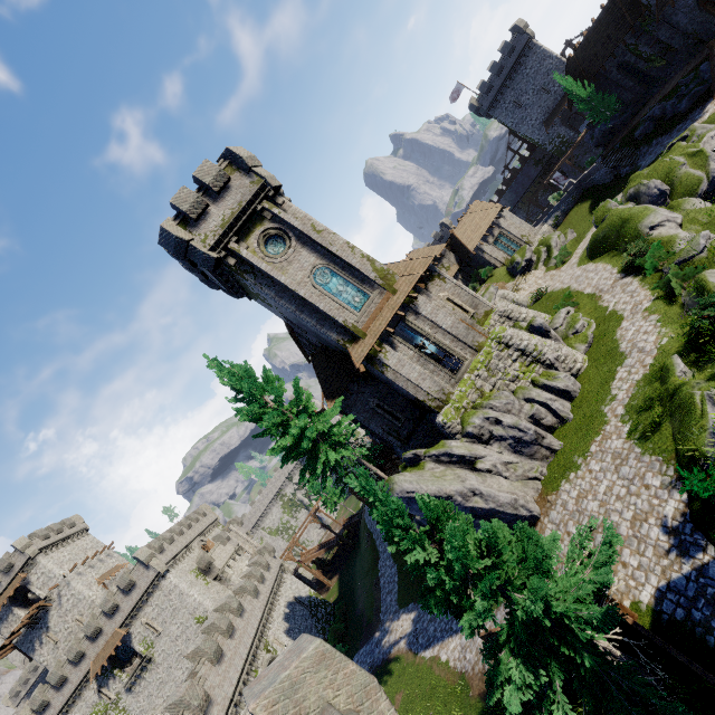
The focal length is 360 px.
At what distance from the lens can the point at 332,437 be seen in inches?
763

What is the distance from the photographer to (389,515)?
31.6ft

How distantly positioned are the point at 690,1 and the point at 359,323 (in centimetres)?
3792

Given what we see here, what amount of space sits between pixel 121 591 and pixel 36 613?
1536cm

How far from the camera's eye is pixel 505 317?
2497 centimetres

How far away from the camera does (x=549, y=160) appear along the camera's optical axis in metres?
59.4

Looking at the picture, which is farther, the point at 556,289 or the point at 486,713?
the point at 556,289

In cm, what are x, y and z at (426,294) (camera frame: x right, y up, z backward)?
(429, 395, -2234)

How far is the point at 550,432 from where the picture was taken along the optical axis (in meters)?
19.5

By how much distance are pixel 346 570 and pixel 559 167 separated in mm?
67366

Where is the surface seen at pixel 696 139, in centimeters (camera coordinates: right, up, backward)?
(2506, 1614, -2642)

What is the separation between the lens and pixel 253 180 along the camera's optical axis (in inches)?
877

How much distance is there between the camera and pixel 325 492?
60.8m

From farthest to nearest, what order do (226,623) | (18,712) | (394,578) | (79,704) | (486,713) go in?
(18,712) > (79,704) > (394,578) > (226,623) > (486,713)

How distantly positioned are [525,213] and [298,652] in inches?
2855

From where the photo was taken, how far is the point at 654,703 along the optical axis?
26.2ft

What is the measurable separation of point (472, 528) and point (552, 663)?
4.00 meters

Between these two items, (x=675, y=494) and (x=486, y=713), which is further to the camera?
(x=486, y=713)

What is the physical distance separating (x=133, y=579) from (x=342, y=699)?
50324 millimetres

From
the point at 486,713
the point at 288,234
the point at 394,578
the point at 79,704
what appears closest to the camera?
the point at 486,713

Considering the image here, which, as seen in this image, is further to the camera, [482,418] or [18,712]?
[18,712]

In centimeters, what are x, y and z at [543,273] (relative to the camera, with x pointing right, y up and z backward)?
(1819, 825, -3497)

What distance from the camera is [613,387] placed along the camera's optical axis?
17.3 metres
